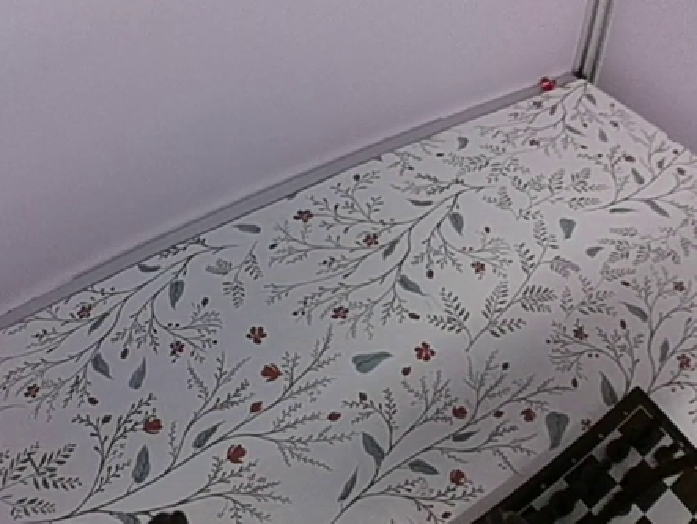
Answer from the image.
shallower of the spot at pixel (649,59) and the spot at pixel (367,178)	spot at pixel (367,178)
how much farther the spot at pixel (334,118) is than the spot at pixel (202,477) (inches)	9
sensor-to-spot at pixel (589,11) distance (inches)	27
